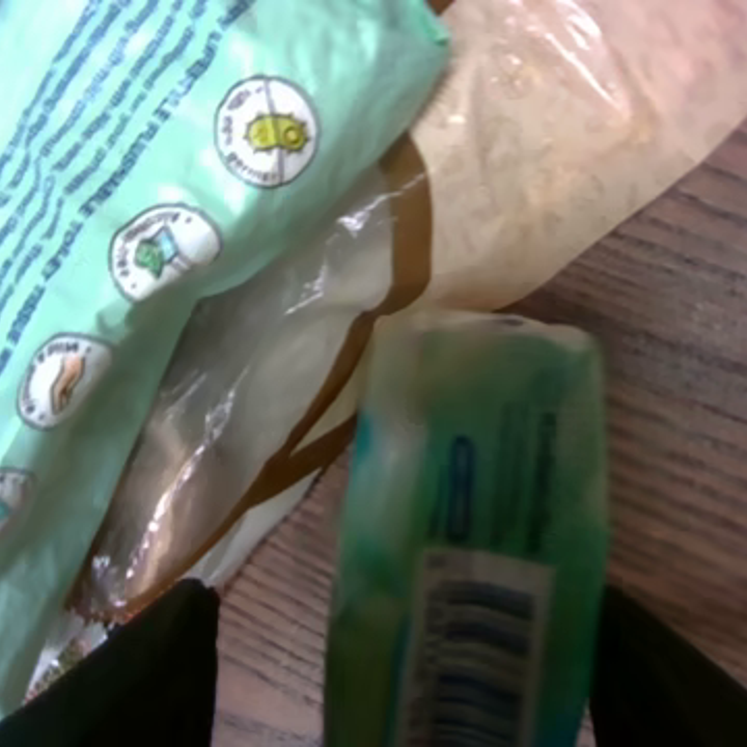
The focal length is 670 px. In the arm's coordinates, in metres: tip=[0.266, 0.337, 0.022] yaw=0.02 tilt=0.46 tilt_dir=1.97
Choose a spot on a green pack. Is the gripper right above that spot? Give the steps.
Green pack: pixel (474, 528)
Spot straight below the gripper: (415, 617)
Error right in the image ≈ 0.010 m
Error up in the image ≈ 0.016 m
Image right, in the arm's axes = (cos(yaw), sin(yaw)) = (cos(0.02), sin(0.02)) = (1.000, 0.020)
Image up, in the arm's axes = (-sin(yaw), cos(yaw)) = (-0.020, 1.000)
Move = error right * image right + error up * image up = 0.010 * (1.000, 0.020) + 0.016 * (-0.020, 1.000) = (0.010, 0.016) m
New position = tip + move = (0.266, 0.337) + (0.010, 0.016) = (0.276, 0.353) m
Length of the move = sqrt(0.010^2 + 0.016^2) = 0.019 m
Lined up (within 0.02 m)? 0.019 < 0.02, so yes
